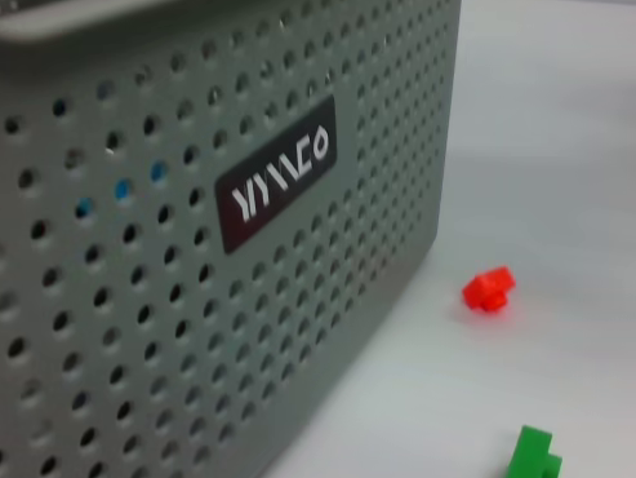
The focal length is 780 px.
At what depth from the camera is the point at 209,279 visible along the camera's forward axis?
0.191 m

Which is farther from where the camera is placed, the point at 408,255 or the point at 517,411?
the point at 408,255

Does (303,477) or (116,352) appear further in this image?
(303,477)

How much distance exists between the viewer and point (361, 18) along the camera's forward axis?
0.757 feet

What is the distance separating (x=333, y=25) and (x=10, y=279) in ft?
0.379

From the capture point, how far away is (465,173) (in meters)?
0.457

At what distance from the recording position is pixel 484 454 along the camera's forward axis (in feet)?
0.852

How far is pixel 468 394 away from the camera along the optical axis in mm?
286

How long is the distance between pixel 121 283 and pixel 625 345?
22.0cm

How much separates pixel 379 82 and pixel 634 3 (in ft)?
2.126

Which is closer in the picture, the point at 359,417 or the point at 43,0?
the point at 359,417

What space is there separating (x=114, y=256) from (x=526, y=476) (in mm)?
140

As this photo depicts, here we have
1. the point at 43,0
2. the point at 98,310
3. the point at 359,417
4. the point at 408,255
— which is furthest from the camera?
the point at 43,0

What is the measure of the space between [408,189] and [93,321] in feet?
0.541

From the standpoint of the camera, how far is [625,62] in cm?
62.7

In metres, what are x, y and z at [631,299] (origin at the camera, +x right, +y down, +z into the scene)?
(0.133, 0.026, 0.339)

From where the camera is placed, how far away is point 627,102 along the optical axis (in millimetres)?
550

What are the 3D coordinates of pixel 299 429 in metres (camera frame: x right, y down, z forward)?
(-0.006, 0.066, 0.271)

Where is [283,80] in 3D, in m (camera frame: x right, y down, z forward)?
(-0.009, -0.040, 0.198)

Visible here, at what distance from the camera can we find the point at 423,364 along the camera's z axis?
302 mm

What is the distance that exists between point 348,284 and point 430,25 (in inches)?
3.88

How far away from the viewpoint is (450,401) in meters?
0.283

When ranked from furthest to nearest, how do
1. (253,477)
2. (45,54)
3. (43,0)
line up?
1. (43,0)
2. (253,477)
3. (45,54)
